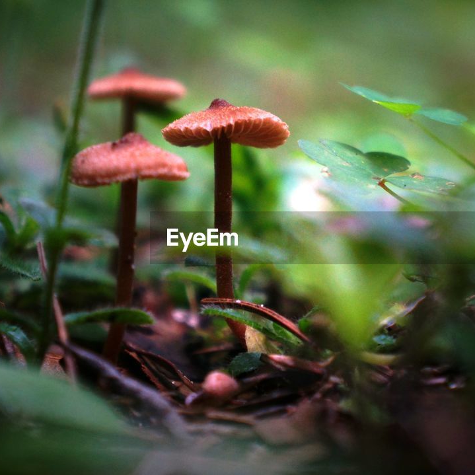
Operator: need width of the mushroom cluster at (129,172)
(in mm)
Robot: approx. 25 mm
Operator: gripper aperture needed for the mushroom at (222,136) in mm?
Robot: approx. 27 mm
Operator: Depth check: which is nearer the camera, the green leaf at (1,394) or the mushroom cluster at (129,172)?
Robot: the green leaf
